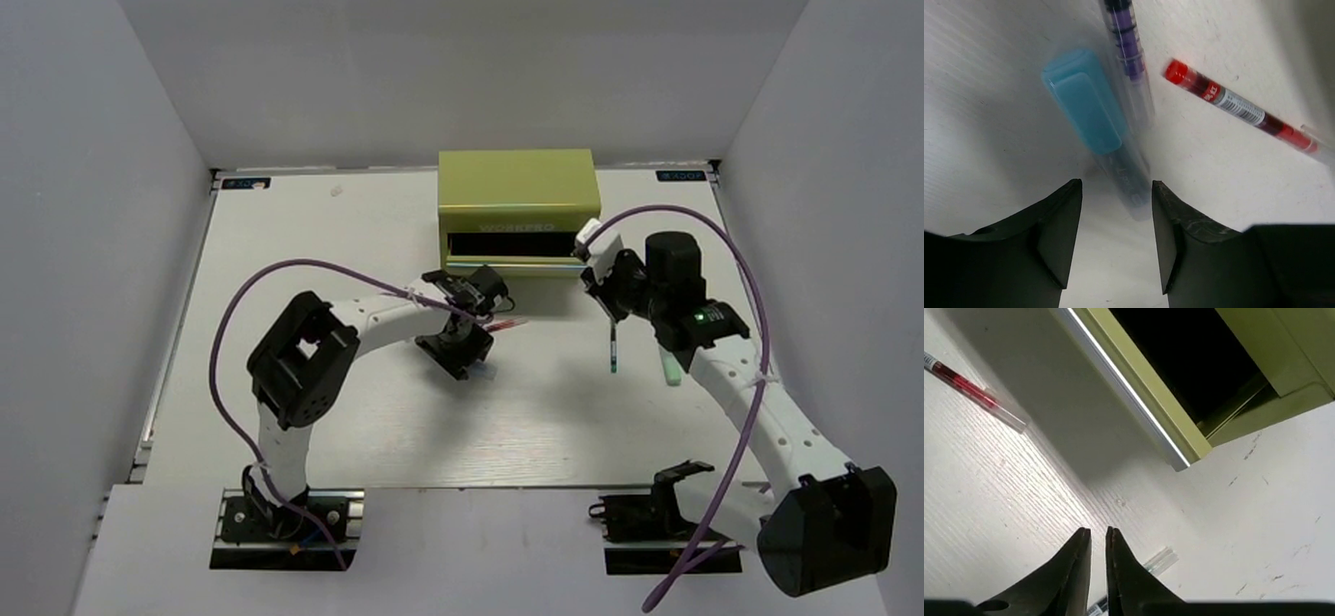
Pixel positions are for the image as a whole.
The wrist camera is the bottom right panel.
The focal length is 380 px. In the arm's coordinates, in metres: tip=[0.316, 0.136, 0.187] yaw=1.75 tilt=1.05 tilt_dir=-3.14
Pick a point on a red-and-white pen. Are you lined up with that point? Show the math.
Red-and-white pen: pixel (930, 360)
Spot straight below the gripper: (1045, 542)
Gap right in the image ≈ -0.095 m
Gap up in the image ≈ 0.139 m
Image right, in the arm's axes = (cos(yaw), sin(yaw)) = (cos(1.75), sin(1.75)) = (-0.178, 0.984)
Image up, in the arm's axes = (-sin(yaw), cos(yaw)) = (-0.984, -0.178)
Move = gap right × image right + gap up × image up = -0.095 × (-0.178, 0.984) + 0.139 × (-0.984, -0.178) = (-0.120, -0.118) m
Goal = tip + move = (0.316, 0.136) + (-0.120, -0.118) = (0.196, 0.018) m
Distance to move = √((-0.120)² + (-0.118)²) = 0.168 m
Lined up (within 0.02 m)? 0.168 ≥ 0.02, so no
